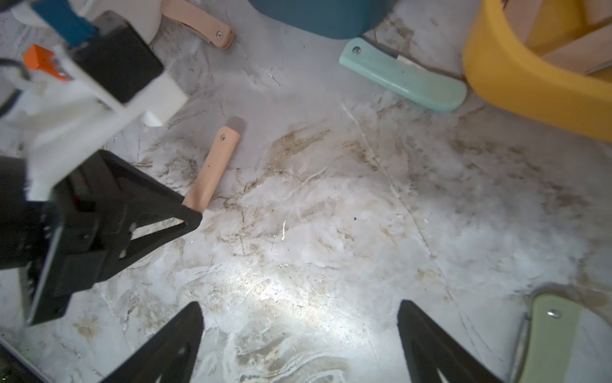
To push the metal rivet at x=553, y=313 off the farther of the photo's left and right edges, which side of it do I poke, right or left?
right

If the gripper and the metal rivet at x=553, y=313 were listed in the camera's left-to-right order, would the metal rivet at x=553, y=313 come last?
yes

